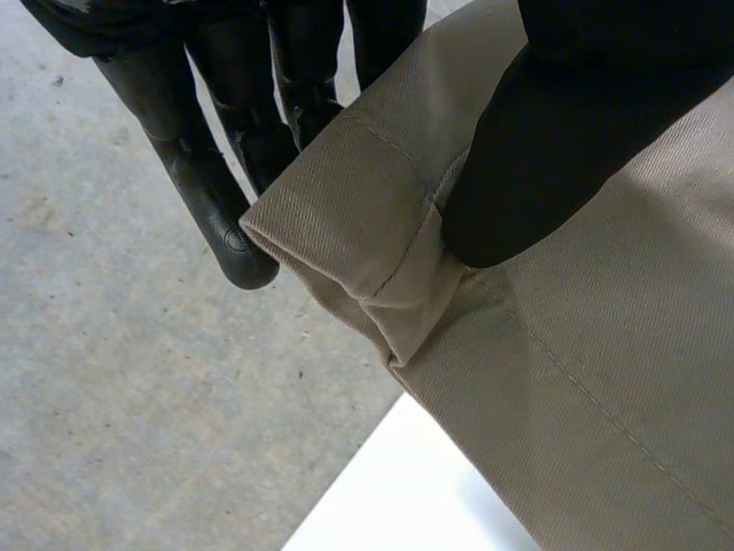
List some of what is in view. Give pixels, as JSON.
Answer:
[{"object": "tan garment", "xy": [551, 380]}]

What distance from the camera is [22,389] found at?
1.451 ft

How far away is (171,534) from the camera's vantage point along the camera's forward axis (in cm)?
45.4

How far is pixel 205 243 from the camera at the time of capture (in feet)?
1.558

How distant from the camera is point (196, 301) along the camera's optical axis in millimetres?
470

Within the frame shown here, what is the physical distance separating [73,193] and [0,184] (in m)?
0.069

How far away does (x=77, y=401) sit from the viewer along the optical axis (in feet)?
1.472

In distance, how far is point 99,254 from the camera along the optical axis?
459 mm

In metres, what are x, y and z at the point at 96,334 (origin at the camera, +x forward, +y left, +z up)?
(0.455, 0.276, -0.056)

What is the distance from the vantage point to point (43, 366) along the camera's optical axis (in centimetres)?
44.6

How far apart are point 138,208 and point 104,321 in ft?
0.399

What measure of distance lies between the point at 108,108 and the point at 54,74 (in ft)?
0.206

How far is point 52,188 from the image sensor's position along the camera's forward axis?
0.457m

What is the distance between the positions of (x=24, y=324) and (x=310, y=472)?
32.6 centimetres

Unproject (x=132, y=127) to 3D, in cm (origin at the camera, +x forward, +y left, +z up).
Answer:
(47.1, 24.9, 16.0)
